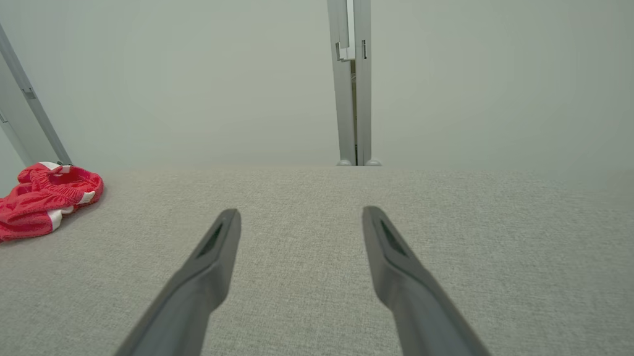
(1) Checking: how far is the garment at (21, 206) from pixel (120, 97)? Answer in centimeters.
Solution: approx 58.4 centimeters
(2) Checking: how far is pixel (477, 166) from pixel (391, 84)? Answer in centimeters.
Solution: approx 25.9 centimeters
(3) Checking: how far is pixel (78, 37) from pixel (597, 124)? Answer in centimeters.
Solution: approx 119.5 centimeters
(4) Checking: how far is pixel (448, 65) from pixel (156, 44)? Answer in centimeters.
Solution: approx 66.1 centimeters
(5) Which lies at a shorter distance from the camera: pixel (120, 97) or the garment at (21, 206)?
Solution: Going with the garment at (21, 206).
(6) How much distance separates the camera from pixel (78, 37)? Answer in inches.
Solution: It's 29.8 inches away.
